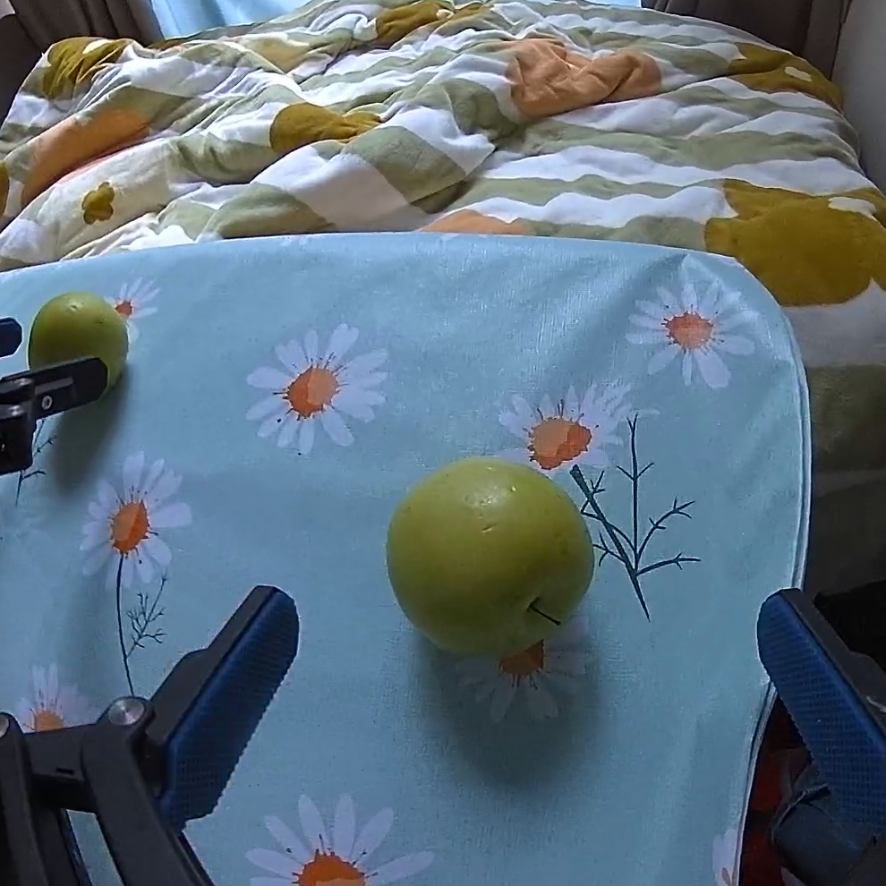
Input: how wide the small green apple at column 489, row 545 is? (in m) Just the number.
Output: 0.051
